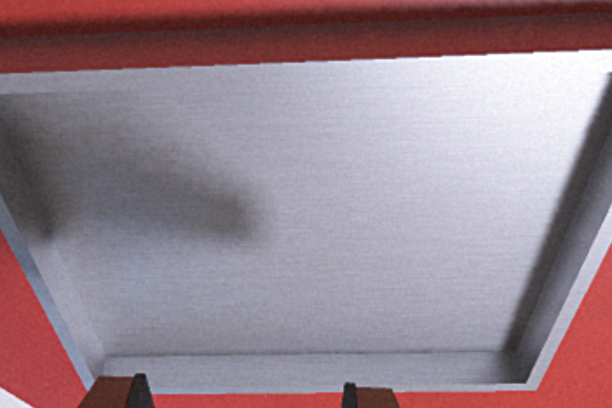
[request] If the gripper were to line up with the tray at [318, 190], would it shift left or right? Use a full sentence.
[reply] Relative to my fingers, the tray at [318, 190] is on my right.
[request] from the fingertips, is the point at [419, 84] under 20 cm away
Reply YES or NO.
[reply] YES.
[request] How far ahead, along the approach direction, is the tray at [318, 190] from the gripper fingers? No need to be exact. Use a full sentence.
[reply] In the gripper's forward direction, the gap from the tips to the tray at [318, 190] measures 5 cm.
